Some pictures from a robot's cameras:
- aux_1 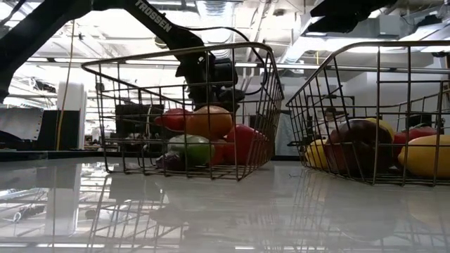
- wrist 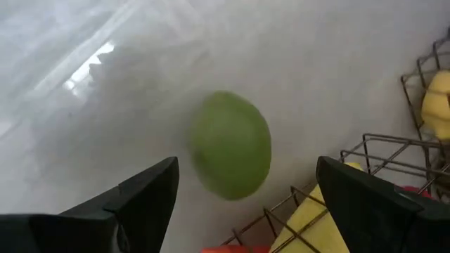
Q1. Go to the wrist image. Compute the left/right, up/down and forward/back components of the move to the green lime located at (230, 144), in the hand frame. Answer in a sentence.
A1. In gripper coordinates, the offset from the fingertips to the green lime located at (230, 144) is 0.8 centimetres left, 0.4 centimetres up and 2.0 centimetres forward.

